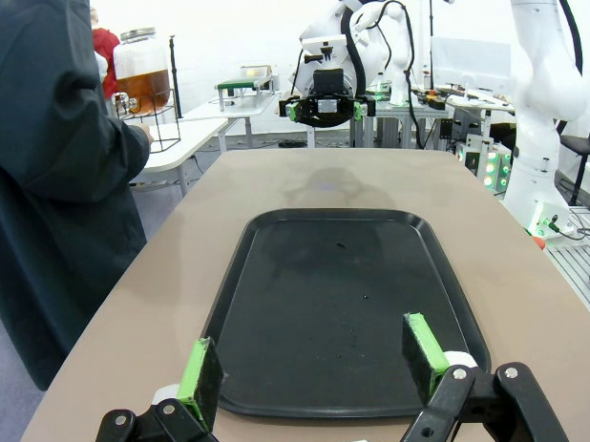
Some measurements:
If you stretched a string from the jar @ (142, 81) straight to point (223, 326), how long would it be? Tell me briefly. About 31.4 inches, straight-line.
Checking: how far is the jar @ (142, 81) from my camera right now? Tell me briefly. Around 33.5 inches.
quick check: point (244, 15) or point (266, 197) closer to cam? Tell me briefly. Point (266, 197) is closer to the camera.
Which one is closer up, point (564, 211) or point (48, 296)? Tell me briefly. Going with point (48, 296).
